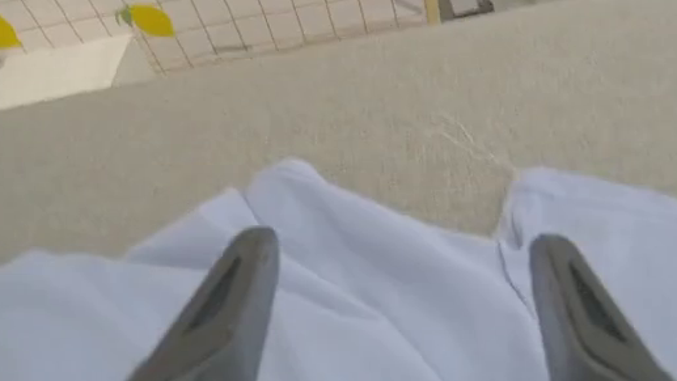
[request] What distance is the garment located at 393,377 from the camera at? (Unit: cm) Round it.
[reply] 23 cm
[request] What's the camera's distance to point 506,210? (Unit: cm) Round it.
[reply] 31 cm
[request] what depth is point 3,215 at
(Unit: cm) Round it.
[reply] 41 cm
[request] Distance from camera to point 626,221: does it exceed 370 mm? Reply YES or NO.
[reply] NO
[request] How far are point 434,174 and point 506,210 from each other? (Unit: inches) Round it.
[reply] 2 in
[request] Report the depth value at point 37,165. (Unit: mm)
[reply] 443 mm
